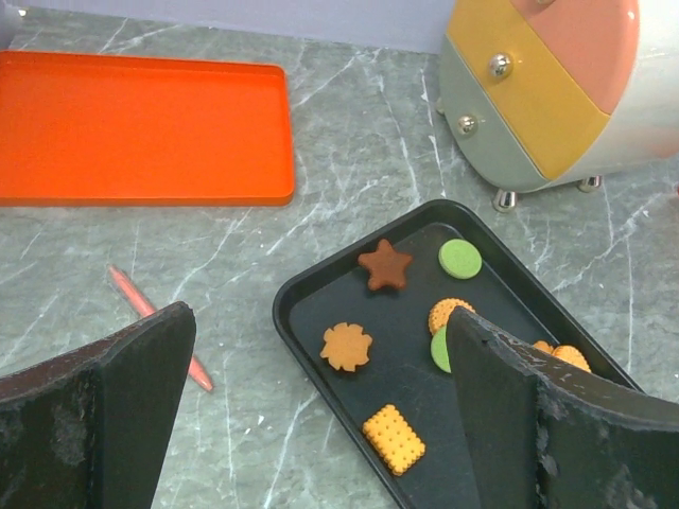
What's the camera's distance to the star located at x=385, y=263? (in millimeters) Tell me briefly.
The star located at x=385, y=263 sits about 437 mm away.
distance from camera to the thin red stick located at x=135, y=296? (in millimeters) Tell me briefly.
Around 394 mm.
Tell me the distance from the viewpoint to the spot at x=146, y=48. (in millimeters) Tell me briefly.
559 mm.
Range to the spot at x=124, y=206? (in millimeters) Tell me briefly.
I'd estimate 444 mm.
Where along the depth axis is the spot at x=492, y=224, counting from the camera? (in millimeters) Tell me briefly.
Roughly 507 mm from the viewpoint.
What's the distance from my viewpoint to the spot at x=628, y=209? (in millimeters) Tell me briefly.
553 mm.
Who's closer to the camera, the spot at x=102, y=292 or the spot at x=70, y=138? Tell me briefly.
The spot at x=102, y=292 is nearer.
